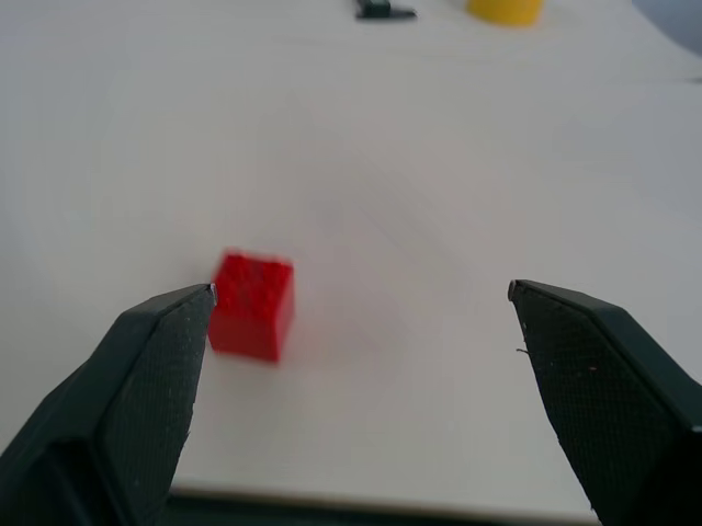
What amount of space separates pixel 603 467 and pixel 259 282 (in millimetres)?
140

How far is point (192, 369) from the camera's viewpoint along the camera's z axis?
0.09m

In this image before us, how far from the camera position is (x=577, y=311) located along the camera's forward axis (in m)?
0.08

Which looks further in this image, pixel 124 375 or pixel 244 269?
pixel 244 269

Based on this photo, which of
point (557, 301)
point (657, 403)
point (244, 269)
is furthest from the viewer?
point (244, 269)

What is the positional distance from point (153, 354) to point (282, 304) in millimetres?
113

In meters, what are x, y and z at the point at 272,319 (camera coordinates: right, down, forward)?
(-0.029, 0.023, 0.173)

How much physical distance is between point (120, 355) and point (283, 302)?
0.12 meters

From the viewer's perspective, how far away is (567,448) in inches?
3.11

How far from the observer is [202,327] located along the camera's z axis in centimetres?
9.7

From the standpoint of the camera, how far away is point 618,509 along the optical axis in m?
0.07

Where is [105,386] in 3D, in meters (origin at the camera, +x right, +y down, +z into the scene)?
(-0.034, 0.017, 0.060)

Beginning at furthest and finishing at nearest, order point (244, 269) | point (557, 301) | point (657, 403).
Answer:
1. point (244, 269)
2. point (557, 301)
3. point (657, 403)

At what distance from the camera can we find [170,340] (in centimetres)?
7.7

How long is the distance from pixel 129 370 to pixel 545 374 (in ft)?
0.25

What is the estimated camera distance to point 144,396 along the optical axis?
66mm

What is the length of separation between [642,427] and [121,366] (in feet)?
0.25

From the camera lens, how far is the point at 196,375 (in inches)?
3.61

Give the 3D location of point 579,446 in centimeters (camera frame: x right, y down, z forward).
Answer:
(4.1, 3.2, 7.5)

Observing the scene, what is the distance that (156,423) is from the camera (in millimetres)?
70

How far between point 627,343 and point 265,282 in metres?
0.14
